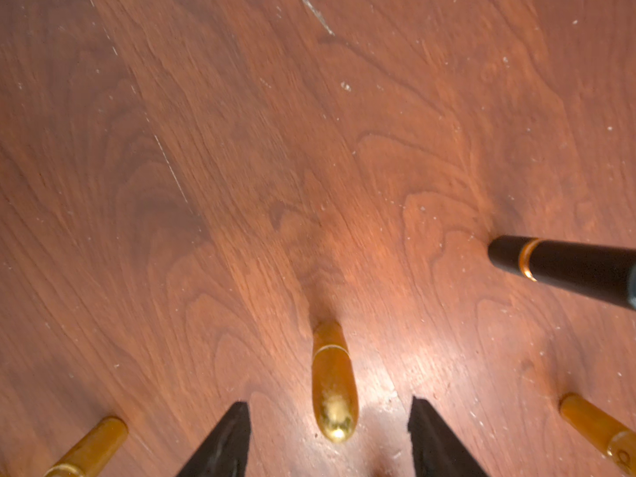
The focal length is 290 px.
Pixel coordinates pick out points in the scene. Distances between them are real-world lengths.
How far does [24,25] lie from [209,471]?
0.732 ft

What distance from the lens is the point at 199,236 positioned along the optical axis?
0.565 feet

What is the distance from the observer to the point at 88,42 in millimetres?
164

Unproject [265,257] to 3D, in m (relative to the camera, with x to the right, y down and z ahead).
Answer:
(-0.030, 0.011, 0.173)

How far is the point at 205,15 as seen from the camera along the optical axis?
16.1 cm

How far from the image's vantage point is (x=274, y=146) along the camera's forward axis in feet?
0.549

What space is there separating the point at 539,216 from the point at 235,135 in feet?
0.603

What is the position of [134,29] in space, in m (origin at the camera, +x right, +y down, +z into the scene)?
(-0.097, -0.104, 0.163)

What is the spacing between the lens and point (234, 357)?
0.586 ft

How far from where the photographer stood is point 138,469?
0.610ft

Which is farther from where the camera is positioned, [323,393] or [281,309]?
[281,309]

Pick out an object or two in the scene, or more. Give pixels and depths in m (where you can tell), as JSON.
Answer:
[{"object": "gold lipstick", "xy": [334, 378]}, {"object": "worktop", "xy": [238, 155], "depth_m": 0.168}]

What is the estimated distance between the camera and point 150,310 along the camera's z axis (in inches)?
6.93

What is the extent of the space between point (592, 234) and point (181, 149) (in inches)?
9.74

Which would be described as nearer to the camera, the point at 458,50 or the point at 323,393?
the point at 323,393

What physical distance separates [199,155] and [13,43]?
10.8 centimetres

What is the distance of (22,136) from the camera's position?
16.9cm
